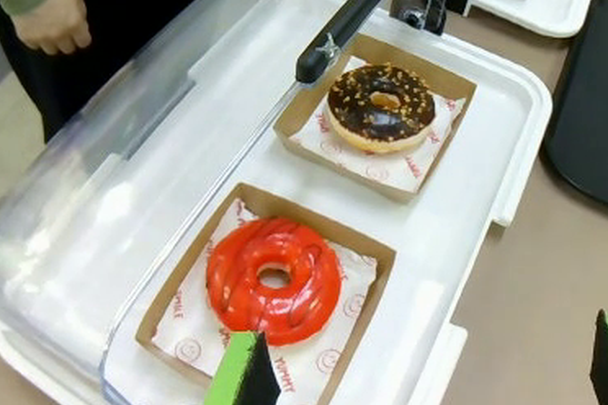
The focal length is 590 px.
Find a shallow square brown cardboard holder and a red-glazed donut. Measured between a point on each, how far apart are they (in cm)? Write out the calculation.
Shallow square brown cardboard holder: at (265, 206), depth: about 44.1 cm
Red-glazed donut: at (291, 312), depth: about 38.4 cm
Offset in the image plane: about 7.3 cm
Depth offset = 44.1 - 38.4 = 5.7 cm
Distance = sqrt(offset in the image plane^2 + depth offset^2) = sqrt(7.3^2 + 5.7^2) = 9.3 cm
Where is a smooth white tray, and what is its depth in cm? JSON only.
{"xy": [553, 10], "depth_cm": 66.9}
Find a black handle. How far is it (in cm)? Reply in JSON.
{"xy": [345, 23], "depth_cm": 30.2}
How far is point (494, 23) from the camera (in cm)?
64.5
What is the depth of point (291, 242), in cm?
41.2
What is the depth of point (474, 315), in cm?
44.0
